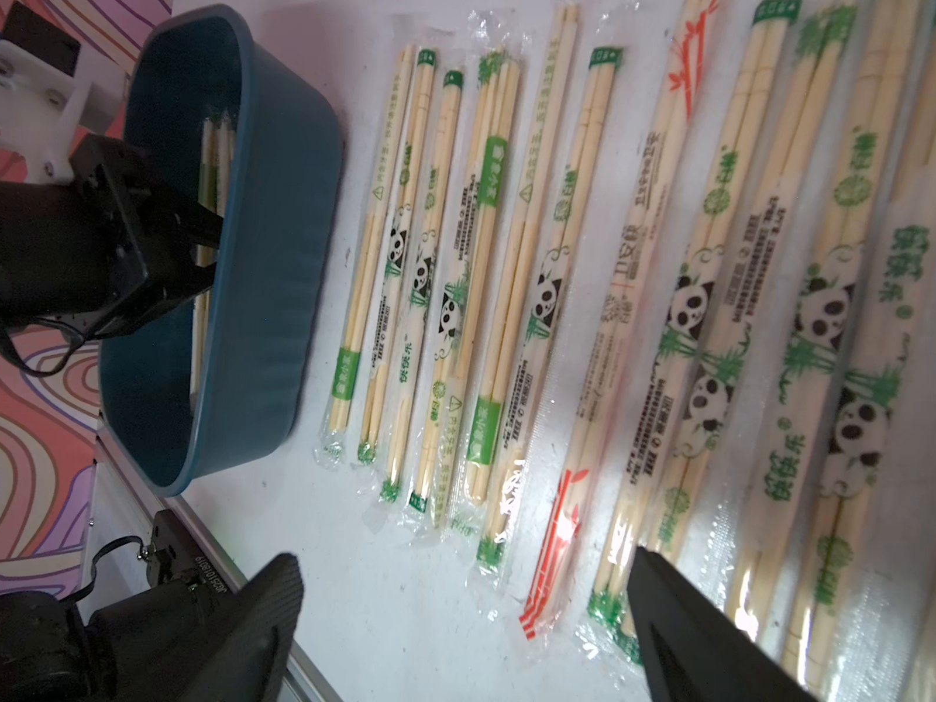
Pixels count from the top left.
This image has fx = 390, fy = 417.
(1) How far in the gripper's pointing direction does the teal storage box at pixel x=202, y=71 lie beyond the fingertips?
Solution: ~24.2 cm
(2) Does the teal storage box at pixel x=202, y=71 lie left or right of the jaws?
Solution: Left
